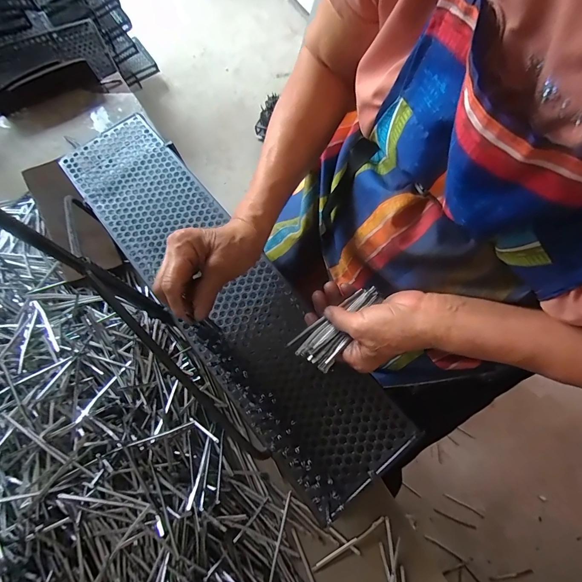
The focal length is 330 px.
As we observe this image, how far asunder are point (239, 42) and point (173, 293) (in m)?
1.514

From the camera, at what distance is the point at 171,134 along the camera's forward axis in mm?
1230

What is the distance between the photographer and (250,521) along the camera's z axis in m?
0.397

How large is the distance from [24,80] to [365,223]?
682 mm

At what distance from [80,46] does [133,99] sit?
0.927ft

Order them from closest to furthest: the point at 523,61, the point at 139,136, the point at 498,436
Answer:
1. the point at 523,61
2. the point at 139,136
3. the point at 498,436

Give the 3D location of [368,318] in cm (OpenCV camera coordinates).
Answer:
(7.3, 2.6, 31.1)

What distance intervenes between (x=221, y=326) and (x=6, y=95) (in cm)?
61.9

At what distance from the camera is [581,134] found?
0.174 meters

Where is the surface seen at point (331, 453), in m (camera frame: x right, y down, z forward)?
(0.044, 0.177, 0.360)

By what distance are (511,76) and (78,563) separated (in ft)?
1.904

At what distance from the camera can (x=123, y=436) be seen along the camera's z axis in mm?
398

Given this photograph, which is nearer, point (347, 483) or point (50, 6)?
point (347, 483)

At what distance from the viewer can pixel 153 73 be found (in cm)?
131.2

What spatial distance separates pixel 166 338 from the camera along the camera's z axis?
46.7cm

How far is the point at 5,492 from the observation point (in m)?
0.371

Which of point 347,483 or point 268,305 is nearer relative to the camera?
point 347,483

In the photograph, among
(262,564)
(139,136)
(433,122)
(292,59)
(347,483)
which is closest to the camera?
(433,122)

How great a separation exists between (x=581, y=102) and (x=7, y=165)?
2.517ft

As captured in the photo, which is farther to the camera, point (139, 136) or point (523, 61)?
point (139, 136)

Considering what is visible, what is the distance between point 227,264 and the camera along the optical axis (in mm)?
315

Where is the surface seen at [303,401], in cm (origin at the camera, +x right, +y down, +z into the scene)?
(1.5, 12.5, 37.3)

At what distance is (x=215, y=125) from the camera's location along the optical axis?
1.273 metres
